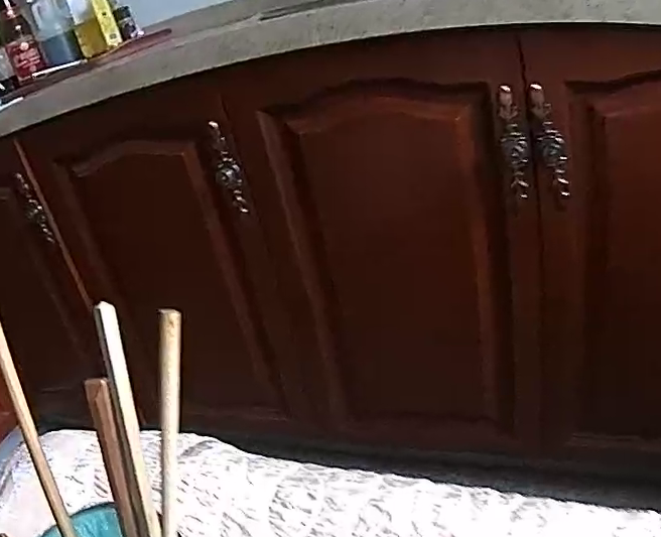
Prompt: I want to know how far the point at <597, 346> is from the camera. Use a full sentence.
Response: The distance from the camera to the point at <597, 346> is 82.5 centimeters.

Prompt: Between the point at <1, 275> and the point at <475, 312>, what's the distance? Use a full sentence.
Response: A straight line from the point at <1, 275> to the point at <475, 312> would be 90.9 centimeters long.

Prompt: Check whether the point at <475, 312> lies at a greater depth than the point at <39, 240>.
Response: no

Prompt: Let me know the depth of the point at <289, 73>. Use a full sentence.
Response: In this image, the depth of the point at <289, 73> is roughly 78.0 centimeters.

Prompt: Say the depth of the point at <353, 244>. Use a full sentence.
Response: From the lens, the point at <353, 244> is about 88.3 centimeters away.

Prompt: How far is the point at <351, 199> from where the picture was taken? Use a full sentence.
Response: By my estimate, the point at <351, 199> is 85.0 centimeters from the camera.

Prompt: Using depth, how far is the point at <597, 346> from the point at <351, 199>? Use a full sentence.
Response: The distance separating the point at <597, 346> and the point at <351, 199> is roughly 40.0 centimeters.

